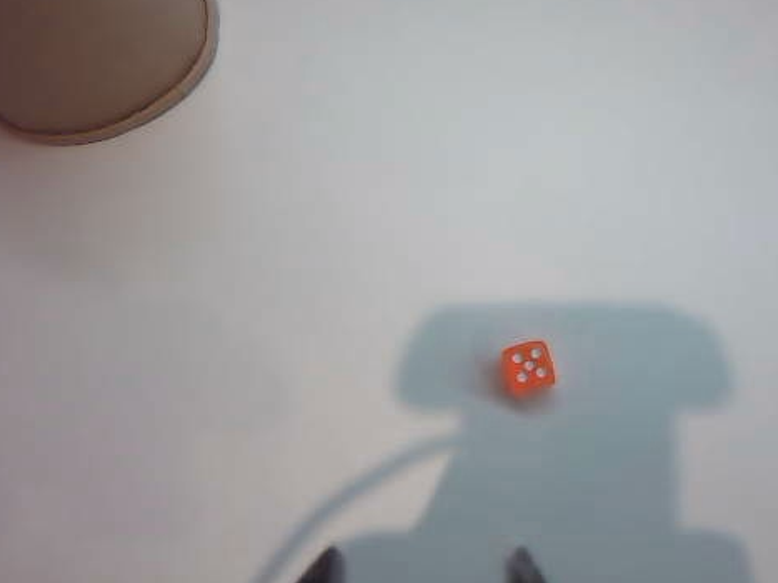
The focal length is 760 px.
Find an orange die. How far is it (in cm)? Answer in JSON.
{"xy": [527, 362], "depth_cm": 19.2}
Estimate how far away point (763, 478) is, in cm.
19.6
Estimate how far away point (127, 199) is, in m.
0.21
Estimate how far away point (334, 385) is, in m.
0.20
